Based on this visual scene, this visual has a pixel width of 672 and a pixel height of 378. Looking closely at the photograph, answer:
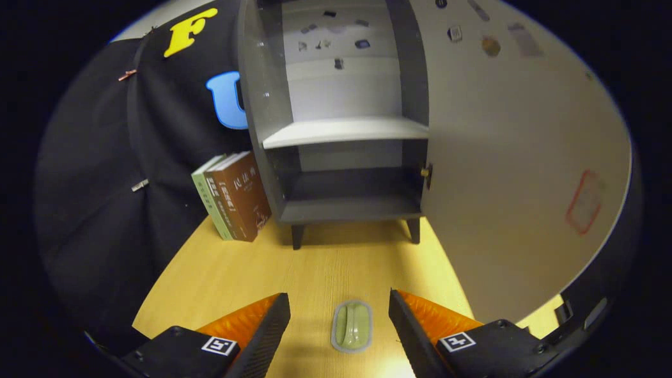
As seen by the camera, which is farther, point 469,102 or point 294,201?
point 294,201

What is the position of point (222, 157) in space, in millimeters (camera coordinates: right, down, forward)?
(-367, -126, 605)

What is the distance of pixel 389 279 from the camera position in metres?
0.451

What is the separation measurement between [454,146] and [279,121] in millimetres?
426

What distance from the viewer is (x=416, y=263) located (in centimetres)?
48.3

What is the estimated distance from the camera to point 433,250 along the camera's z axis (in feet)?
1.697

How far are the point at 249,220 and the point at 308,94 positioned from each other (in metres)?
0.498

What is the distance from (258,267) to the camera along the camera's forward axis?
529 mm

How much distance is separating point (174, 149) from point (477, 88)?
1024 mm

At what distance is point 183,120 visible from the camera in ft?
2.166

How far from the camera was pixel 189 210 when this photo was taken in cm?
87.0

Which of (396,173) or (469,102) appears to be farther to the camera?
(396,173)

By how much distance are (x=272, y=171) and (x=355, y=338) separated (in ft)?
1.538

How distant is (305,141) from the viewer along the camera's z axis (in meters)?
0.422

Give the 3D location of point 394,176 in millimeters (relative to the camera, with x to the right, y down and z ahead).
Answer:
(197, -52, 685)

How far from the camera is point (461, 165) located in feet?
0.954

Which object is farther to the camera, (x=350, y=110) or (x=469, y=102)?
(x=350, y=110)

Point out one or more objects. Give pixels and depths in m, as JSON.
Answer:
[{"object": "wooden table", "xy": [321, 269], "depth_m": 0.508}, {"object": "small grey cabinet", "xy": [341, 109], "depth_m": 0.633}]
